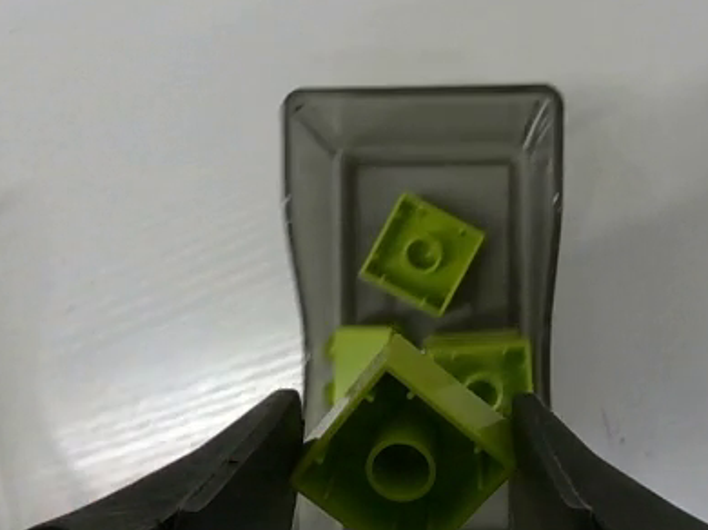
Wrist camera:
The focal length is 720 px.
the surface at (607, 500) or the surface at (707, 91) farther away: The surface at (707, 91).
